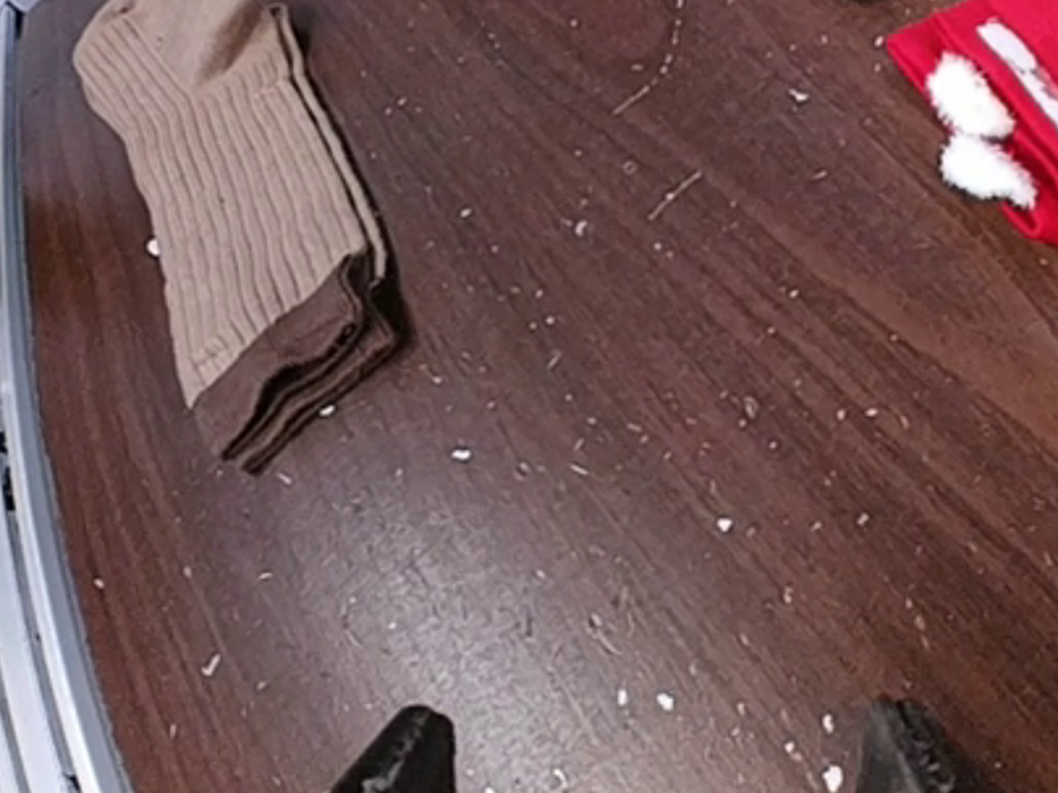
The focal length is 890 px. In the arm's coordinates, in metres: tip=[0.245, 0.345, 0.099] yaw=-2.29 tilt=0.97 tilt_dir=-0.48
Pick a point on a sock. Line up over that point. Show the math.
Sock: at (273, 252)
Where the gripper would land: (801, 740)
Offset right in the image ≈ -0.155 m
Offset up in the image ≈ 0.146 m
Image right, in the arm's axes = (cos(yaw), sin(yaw)) = (cos(-2.29), sin(-2.29)) = (-0.659, -0.752)
Image up, in the arm's axes = (-sin(yaw), cos(yaw)) = (0.752, -0.659)
Move = offset right · image right + offset up · image up = -0.155 · (-0.659, -0.752) + 0.146 · (0.752, -0.659) = (0.212, 0.020) m
Target = tip + move = (0.245, 0.345) + (0.212, 0.020) = (0.457, 0.365) m
Length of the move = √(0.212² + 0.020²) = 0.213 m
Lined up to begin with (within 0.02 m)? 0.213 ≥ 0.02, so no
